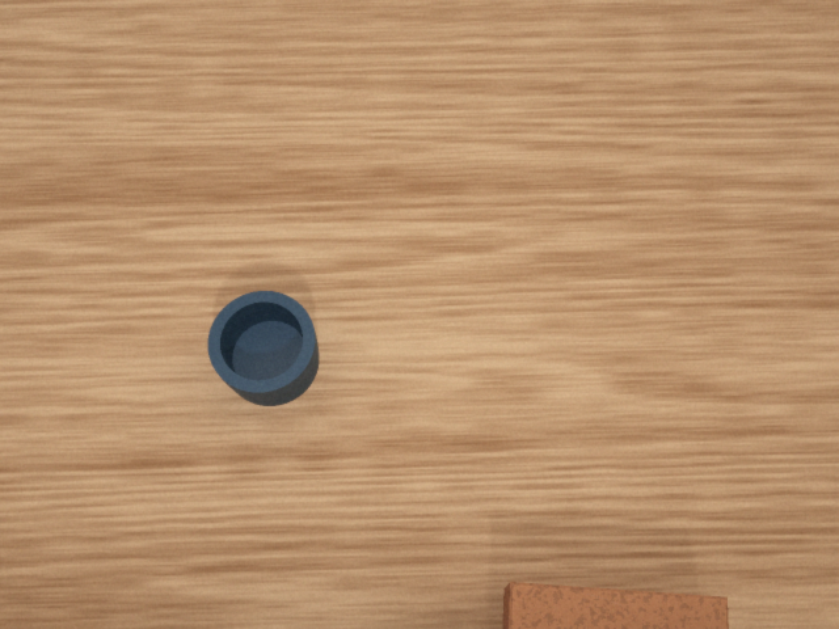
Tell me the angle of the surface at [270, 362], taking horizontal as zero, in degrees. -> approximately 0°
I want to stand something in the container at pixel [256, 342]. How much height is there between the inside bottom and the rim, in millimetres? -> approximately 16 mm
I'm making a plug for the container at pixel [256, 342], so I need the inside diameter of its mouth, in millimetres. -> approximately 26 mm
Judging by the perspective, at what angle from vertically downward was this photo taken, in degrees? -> approximately 21°
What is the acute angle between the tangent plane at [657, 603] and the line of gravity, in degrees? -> approximately 90°
